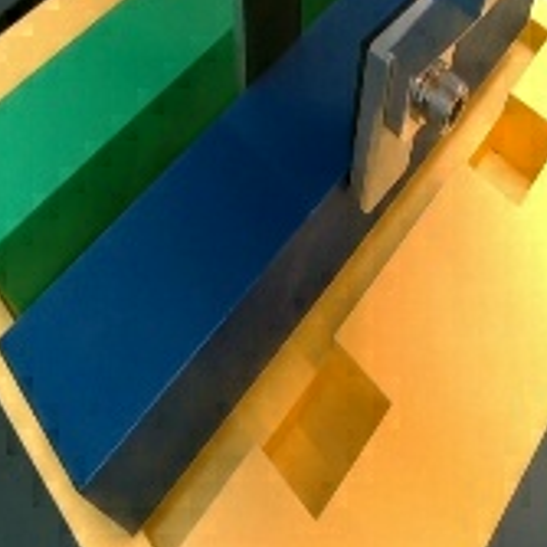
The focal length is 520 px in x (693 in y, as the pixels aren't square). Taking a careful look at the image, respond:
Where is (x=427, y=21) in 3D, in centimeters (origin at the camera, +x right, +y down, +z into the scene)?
(3.3, -4.0, 10.5)

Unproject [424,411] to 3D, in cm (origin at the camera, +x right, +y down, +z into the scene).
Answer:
(4.3, 2.9, 14.7)

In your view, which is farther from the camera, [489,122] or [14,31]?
[14,31]

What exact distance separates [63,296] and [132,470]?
34 mm

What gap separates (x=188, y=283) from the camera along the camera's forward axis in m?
0.121

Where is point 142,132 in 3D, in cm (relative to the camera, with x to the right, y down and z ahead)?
(-4.2, -3.4, 16.4)

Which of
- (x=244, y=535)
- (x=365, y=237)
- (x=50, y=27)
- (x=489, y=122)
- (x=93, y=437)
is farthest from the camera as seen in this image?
(x=50, y=27)

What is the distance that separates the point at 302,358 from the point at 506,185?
4.04 inches

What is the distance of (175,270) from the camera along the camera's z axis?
0.402 ft

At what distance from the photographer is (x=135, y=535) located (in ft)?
0.457

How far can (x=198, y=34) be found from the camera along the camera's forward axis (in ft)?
0.560

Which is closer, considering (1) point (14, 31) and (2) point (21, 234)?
(2) point (21, 234)

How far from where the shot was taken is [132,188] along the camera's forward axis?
6.85 inches

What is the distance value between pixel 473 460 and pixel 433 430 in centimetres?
1.2

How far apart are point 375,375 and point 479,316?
0.036 m

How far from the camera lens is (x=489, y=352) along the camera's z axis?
0.500 feet

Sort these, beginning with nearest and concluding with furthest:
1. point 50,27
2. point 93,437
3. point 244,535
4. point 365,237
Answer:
1. point 93,437
2. point 244,535
3. point 365,237
4. point 50,27

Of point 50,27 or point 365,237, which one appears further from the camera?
point 50,27

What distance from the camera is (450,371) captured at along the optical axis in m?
0.151

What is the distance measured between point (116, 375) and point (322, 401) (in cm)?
8.3

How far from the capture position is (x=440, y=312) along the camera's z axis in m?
0.158

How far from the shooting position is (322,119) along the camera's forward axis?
139 millimetres
